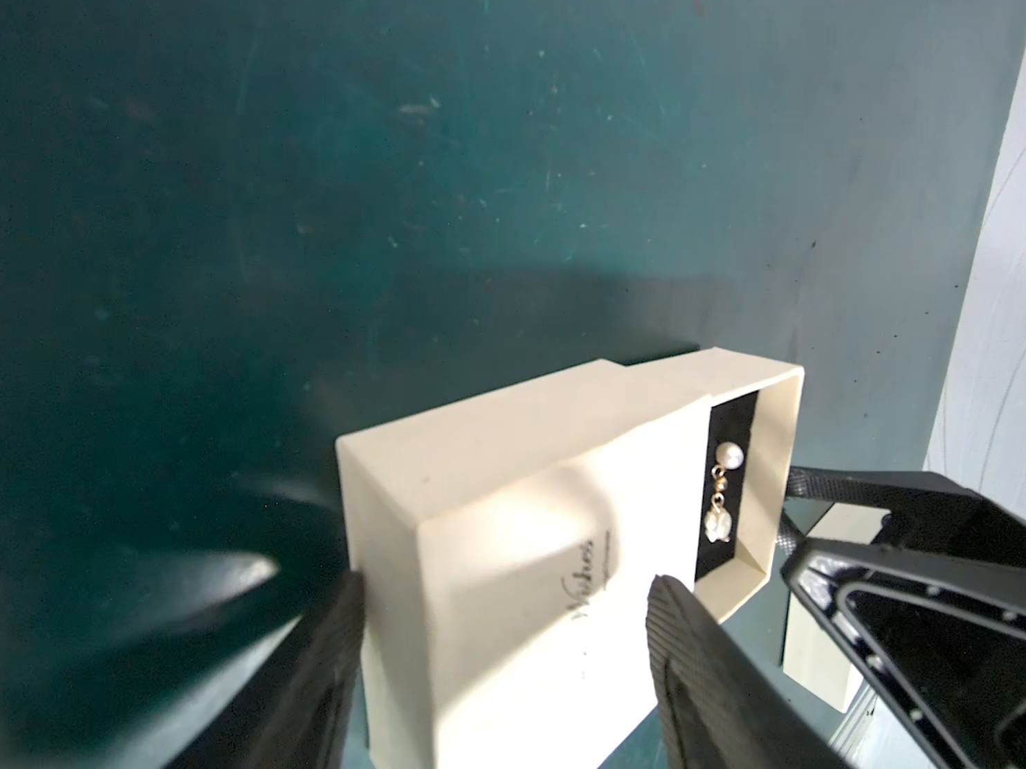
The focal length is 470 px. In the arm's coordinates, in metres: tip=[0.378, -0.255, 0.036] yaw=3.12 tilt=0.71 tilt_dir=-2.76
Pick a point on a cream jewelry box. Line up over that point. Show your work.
Cream jewelry box: pixel (497, 486)
Spot straight below the gripper: (509, 603)
Offset right in the image ≈ -0.010 m
Offset up in the image ≈ 0.031 m
Image right, in the arm's axes = (cos(yaw), sin(yaw)) = (cos(3.12), sin(3.12)) = (-1.000, 0.022)
Image up, in the arm's axes = (-sin(yaw), cos(yaw)) = (-0.022, -1.000)
Move = offset right * image right + offset up * image up = -0.010 * (-1.000, 0.022) + 0.031 * (-0.022, -1.000) = (0.009, -0.031) m
Target = tip + move = (0.378, -0.255) + (0.009, -0.031) = (0.387, -0.286) m
Length of the move = sqrt(0.009^2 + (-0.031)^2) = 0.032 m
Lined up before the move (within 0.02 m)? 0.032 >= 0.02, so no
